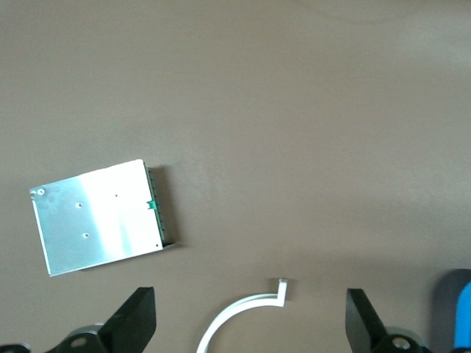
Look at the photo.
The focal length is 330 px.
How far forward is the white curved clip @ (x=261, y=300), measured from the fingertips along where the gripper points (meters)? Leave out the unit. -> 0.175
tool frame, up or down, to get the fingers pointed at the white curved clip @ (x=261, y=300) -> down
